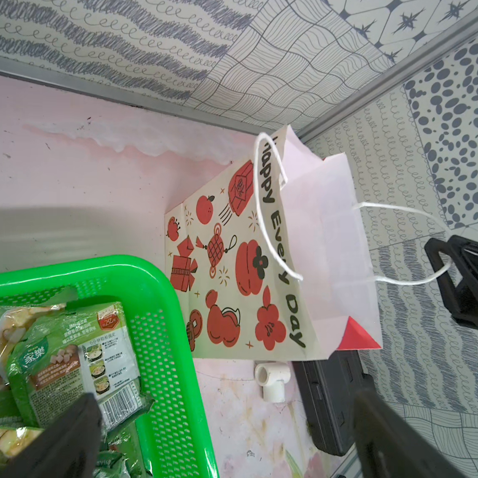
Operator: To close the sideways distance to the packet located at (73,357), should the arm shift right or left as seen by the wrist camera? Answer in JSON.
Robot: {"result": "left"}
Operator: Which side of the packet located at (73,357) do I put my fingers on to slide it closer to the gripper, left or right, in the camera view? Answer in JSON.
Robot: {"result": "left"}
